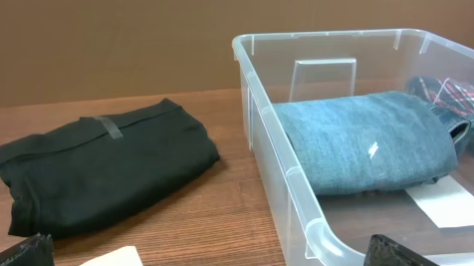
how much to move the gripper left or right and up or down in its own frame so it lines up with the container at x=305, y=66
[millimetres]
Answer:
The alignment correction needed for the container at x=305, y=66 in the gripper's own frame is 133 millimeters to the right and 42 millimeters down.
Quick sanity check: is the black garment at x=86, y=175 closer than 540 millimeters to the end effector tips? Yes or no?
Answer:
Yes.
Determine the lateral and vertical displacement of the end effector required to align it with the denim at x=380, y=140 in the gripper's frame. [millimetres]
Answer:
The sideways and vertical offset from the gripper's axis to the denim at x=380, y=140 is 180 millimeters to the right and 84 millimeters down.
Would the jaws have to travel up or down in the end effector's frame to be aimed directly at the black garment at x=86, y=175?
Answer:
In the end effector's frame, the vertical direction toward the black garment at x=86, y=175 is down.
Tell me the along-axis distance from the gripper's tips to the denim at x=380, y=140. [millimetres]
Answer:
About 237 millimeters.
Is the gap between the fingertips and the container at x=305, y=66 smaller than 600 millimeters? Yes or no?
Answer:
Yes.
